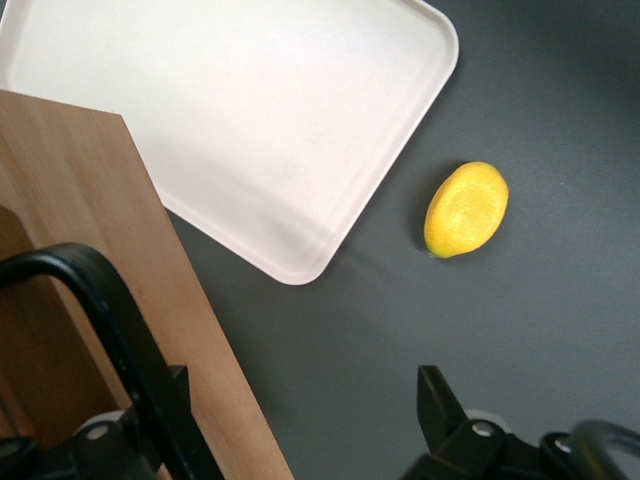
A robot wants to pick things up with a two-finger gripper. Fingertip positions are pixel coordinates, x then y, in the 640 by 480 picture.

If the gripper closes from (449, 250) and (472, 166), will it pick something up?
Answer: No

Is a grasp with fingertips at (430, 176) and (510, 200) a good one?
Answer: Yes

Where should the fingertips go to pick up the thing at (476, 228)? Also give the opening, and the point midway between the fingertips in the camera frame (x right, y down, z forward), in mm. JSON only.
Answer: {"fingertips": [[422, 189], [498, 230]], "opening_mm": 75, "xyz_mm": [120, -27, 338]}

